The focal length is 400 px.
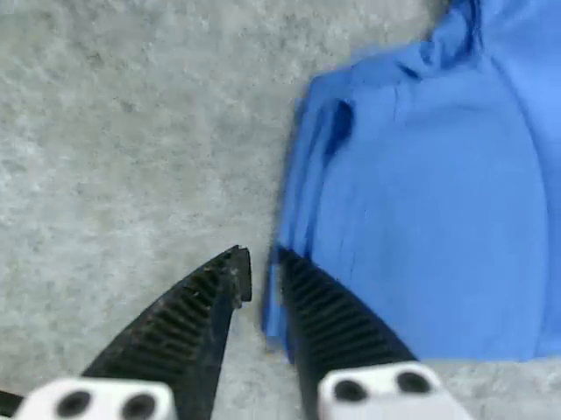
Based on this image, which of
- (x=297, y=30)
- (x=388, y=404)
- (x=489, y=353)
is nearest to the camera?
(x=388, y=404)

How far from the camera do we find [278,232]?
148mm

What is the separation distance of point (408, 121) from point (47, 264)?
0.439 ft

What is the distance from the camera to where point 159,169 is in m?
0.14

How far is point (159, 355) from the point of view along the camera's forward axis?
0.283 feet

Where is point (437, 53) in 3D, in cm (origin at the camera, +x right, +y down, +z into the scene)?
(5.2, -4.9, 12.9)

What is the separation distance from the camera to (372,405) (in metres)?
0.07

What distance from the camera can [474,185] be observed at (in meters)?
0.14

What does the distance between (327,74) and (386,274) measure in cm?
7.4

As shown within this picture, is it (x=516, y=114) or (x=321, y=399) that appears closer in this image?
(x=321, y=399)

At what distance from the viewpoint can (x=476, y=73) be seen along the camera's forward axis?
12.8 cm

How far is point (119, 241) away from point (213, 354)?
6.4cm

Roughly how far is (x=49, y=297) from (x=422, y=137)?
0.472 ft

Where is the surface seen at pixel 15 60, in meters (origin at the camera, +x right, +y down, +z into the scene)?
(-0.078, -0.043, 0.119)

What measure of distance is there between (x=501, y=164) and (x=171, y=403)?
0.408ft

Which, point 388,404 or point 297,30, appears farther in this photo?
point 297,30

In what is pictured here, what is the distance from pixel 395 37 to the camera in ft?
0.42

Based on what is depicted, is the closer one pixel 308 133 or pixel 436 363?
pixel 308 133

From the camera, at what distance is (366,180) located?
5.29 inches

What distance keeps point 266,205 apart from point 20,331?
10.5cm

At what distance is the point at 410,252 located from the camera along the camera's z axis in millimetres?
144

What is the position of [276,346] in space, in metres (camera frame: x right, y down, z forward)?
(0.000, 0.059, 0.166)

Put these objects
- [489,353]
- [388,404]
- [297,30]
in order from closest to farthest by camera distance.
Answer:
1. [388,404]
2. [297,30]
3. [489,353]
